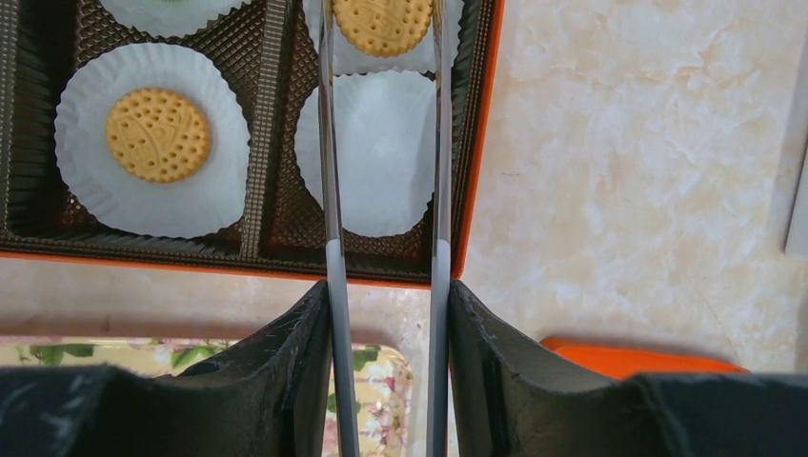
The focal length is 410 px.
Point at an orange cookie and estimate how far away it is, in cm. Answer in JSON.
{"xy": [158, 130], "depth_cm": 21.1}
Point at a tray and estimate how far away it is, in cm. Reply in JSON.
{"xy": [57, 33], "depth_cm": 19.1}
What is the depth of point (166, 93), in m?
0.211
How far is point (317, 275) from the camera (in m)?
0.202
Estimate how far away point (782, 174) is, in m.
0.335
